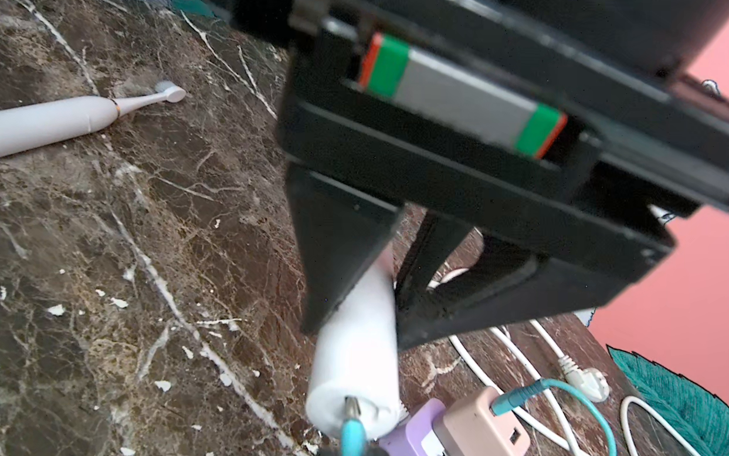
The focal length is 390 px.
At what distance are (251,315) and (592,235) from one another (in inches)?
9.73

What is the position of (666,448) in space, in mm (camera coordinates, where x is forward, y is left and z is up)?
(511, -383, -263)

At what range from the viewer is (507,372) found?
413mm

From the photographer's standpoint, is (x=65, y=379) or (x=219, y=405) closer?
(x=65, y=379)

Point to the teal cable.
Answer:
(610, 455)

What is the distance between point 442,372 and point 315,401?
0.281m

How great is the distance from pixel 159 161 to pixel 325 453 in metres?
0.292

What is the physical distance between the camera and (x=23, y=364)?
18.5cm

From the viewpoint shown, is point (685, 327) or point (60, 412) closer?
point (60, 412)

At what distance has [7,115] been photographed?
9.32 inches

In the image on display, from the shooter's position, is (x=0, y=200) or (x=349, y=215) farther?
(x=0, y=200)

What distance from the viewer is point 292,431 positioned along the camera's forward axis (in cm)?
24.3

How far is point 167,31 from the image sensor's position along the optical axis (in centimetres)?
42.8

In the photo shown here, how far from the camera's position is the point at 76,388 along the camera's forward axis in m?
0.192

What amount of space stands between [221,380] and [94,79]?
0.263 metres

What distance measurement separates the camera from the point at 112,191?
27.2 cm

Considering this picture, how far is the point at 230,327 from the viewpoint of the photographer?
26.1 centimetres

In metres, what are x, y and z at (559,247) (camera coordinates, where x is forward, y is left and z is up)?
(0.068, -0.033, -0.003)

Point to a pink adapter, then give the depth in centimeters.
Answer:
(482, 439), 24.3 centimeters
